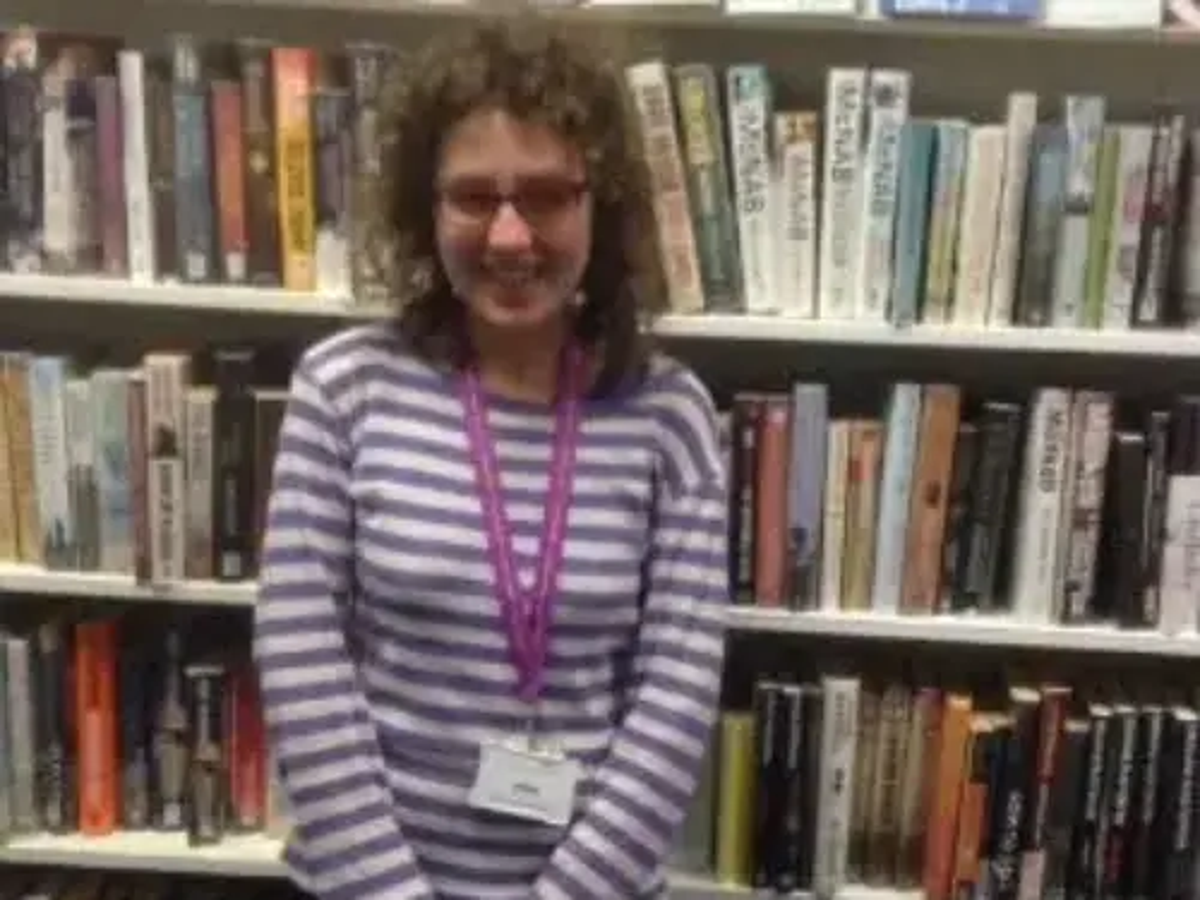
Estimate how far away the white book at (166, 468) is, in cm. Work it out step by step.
Opposite edges: (166, 352), (166, 582)
Real size: about 21.1 cm
Apparent size = 582 - 352 = 230 px
Focal length: about 1860 px
Distance = focal length * real size / apparent size = 1860 * 21.1 / 230 = 170.6 cm
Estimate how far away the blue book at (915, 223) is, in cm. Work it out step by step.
Opposite edges: (920, 120), (903, 324)
Real size: about 17.8 cm
Apparent size = sqrt((920 - 903)^2 + (324 - 120)^2) = 205 px
Distance = focal length * real size / apparent size = 1860 * 17.8 / 205 = 161.5 cm
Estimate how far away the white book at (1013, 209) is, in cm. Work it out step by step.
Opposite edges: (1023, 92), (1002, 326)
Real size: about 20.4 cm
Apparent size = sqrt((1023 - 1002)^2 + (326 - 92)^2) = 235 px
Distance = focal length * real size / apparent size = 1860 * 20.4 / 235 = 161.5 cm
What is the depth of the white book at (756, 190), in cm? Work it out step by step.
Opposite edges: (747, 64), (756, 314)
Real size: about 21.8 cm
Apparent size = sqrt((756 - 747)^2 + (314 - 64)^2) = 250 px
Distance = focal length * real size / apparent size = 1860 * 21.8 / 250 = 162.2 cm
